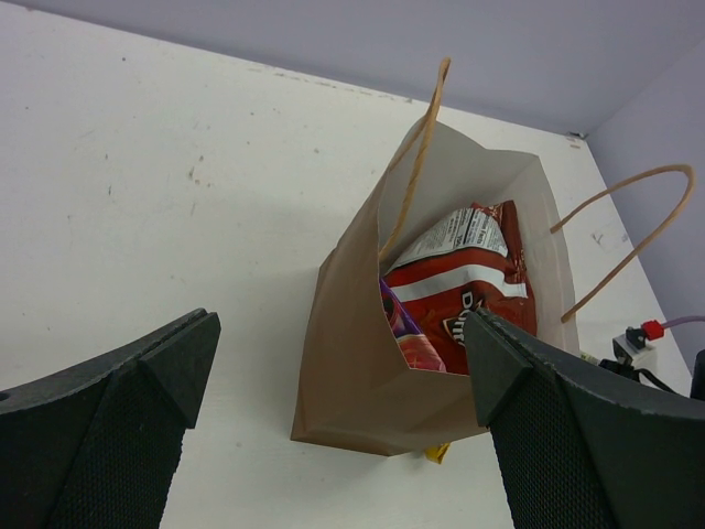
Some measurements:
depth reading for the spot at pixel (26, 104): 497 millimetres
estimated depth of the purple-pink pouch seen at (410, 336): 320 millimetres
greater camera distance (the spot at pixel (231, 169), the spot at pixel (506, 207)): The spot at pixel (231, 169)
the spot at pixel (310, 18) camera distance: 628 millimetres
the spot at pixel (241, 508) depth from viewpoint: 397 millimetres
